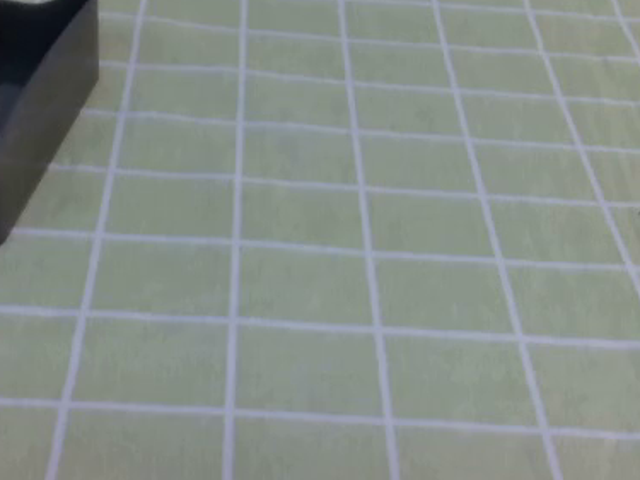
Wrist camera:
1. How far away from the viewer does the spot at pixel <207, 443> sit? A rough figure will do. Don't use digits.
Two hundred ninety-five millimetres
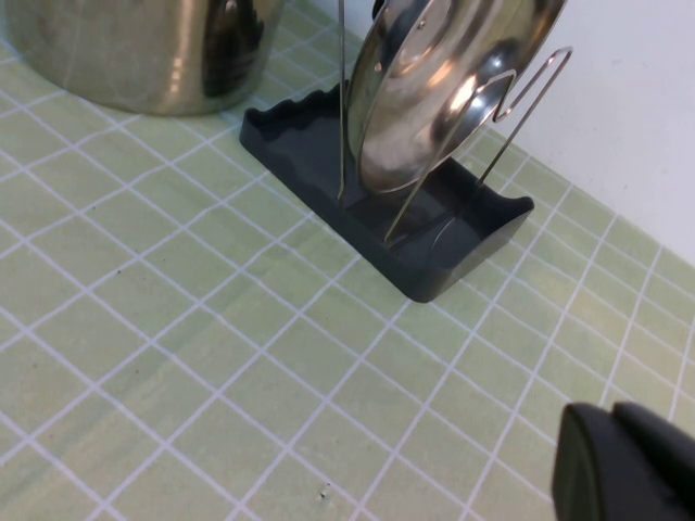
2. How far away from the viewer does the spot at pixel <200, 257> sit? A rough figure will do. Don't use digits.
Four hundred twelve millimetres
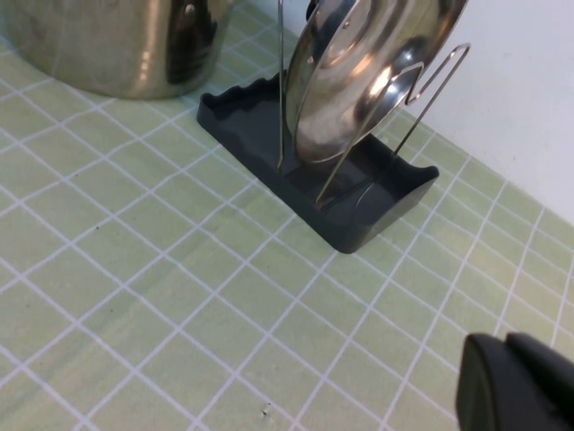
3. How far away from the viewer does the spot at pixel <87, 132> sit? A rough figure will do. Don't use digits.
Four hundred forty-three millimetres
